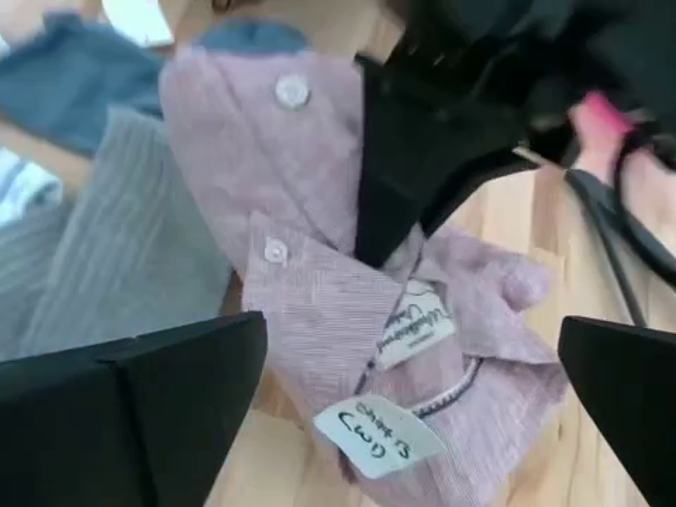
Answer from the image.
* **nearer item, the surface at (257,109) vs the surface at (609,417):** surface at (609,417)
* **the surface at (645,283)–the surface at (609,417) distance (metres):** 0.375
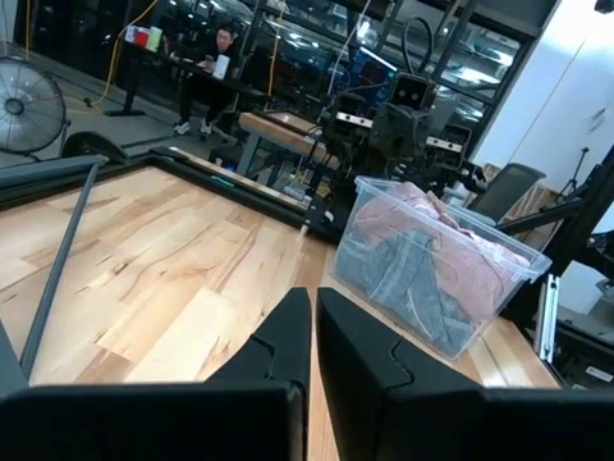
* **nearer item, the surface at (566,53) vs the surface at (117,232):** surface at (117,232)
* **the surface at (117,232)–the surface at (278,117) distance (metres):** 2.060
